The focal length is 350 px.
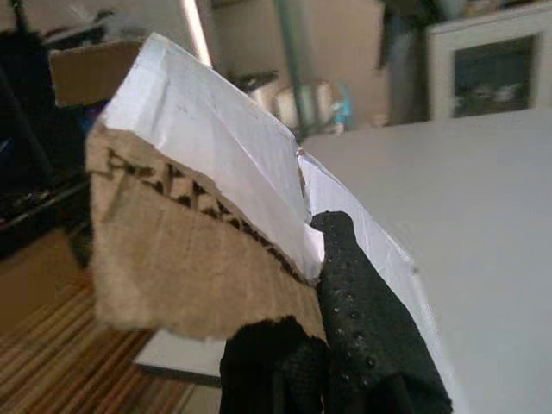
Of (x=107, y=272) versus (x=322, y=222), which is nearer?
(x=107, y=272)

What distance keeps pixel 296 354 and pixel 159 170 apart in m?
0.04

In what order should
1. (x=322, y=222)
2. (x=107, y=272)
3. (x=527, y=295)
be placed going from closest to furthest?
(x=107, y=272) → (x=322, y=222) → (x=527, y=295)

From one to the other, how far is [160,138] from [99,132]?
12 mm

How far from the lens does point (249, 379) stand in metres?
0.07

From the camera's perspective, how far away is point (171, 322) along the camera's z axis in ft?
0.17

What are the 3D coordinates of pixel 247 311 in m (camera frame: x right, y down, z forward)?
(-0.006, 0.019, 0.064)

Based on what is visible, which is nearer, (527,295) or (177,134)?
(177,134)

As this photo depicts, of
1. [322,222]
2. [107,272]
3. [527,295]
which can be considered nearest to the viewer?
[107,272]

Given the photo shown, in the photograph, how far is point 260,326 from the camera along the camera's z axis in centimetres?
7.0

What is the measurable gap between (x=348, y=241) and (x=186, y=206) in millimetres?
37

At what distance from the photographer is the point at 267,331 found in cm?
6.9

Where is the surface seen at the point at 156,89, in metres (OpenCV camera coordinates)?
(-0.029, -0.028, 0.082)

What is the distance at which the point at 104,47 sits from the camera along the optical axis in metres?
0.11

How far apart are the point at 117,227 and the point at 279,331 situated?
36 millimetres

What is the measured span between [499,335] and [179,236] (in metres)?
0.31

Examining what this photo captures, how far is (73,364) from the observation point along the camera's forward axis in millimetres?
830

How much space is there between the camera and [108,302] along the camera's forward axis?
48 mm

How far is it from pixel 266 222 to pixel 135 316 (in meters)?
0.04

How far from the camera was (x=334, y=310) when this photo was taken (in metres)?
0.07

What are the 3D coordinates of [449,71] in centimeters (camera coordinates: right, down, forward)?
(55.1, -44.2, 113.6)

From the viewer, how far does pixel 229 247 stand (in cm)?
7.0

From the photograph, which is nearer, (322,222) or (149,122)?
(149,122)
